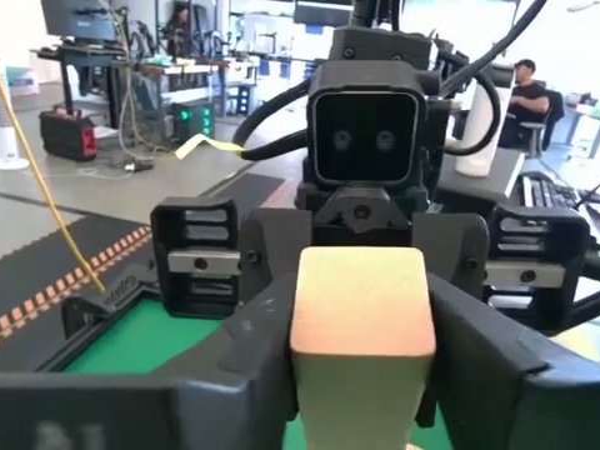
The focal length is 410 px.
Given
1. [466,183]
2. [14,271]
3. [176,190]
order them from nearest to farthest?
[466,183] < [14,271] < [176,190]

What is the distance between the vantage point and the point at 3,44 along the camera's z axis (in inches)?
157.59

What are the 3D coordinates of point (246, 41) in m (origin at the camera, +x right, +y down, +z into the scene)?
(-0.658, -2.297, 5.119)

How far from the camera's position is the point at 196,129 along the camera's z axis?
15.797 ft

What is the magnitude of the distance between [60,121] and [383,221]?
14.213ft

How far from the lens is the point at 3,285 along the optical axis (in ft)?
6.723

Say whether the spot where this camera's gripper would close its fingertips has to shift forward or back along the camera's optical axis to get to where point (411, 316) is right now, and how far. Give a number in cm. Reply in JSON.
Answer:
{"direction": "back", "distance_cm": 2.5}

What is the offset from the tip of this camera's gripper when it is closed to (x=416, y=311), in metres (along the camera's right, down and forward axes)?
(0.009, -0.002, -0.025)

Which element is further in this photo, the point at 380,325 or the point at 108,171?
the point at 108,171

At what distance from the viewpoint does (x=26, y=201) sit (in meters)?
2.959

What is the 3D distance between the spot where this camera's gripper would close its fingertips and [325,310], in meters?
0.025

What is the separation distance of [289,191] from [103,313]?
3158 millimetres

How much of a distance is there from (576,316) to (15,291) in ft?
7.597

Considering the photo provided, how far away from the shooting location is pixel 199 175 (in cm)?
387.9

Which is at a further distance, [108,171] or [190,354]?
[108,171]

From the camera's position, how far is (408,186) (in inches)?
7.47

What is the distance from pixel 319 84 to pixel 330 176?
42 mm

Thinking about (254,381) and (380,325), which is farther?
(380,325)

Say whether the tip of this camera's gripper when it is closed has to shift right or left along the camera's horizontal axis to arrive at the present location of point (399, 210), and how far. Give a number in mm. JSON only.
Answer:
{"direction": "right", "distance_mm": 29}

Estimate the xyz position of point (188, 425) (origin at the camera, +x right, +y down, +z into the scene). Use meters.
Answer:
(-0.011, 0.020, 0.040)

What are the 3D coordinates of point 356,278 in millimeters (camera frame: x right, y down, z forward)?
(13, 12, 91)

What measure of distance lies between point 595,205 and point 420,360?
1.307 meters

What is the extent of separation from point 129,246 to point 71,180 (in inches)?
53.23

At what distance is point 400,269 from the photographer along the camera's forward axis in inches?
3.62

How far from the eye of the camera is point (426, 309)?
84 millimetres

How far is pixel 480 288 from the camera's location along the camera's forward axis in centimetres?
15.2

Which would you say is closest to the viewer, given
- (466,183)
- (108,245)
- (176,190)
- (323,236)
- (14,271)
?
(323,236)
